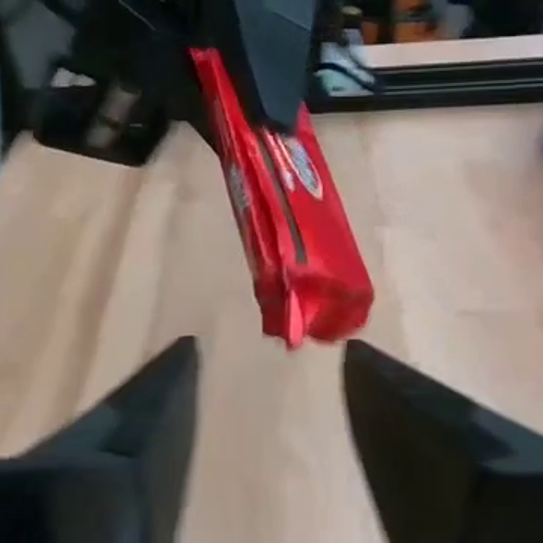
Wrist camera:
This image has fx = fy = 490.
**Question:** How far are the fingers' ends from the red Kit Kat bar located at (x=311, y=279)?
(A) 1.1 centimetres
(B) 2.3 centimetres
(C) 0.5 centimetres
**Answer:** B

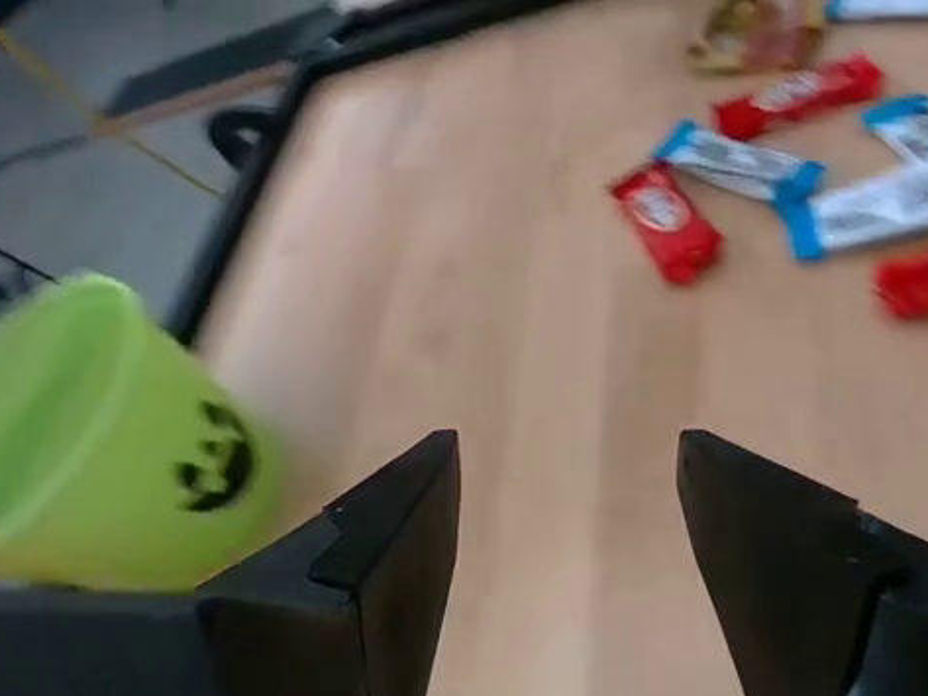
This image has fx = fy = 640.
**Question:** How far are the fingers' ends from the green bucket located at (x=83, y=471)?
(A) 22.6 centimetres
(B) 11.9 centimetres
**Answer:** A

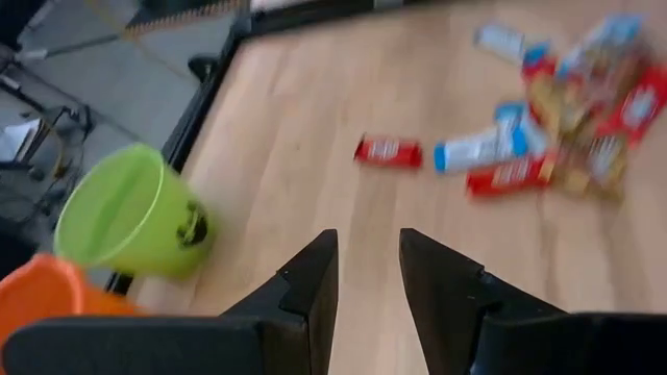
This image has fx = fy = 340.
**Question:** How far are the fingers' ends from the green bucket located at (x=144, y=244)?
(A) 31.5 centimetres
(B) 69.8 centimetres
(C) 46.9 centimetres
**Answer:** A

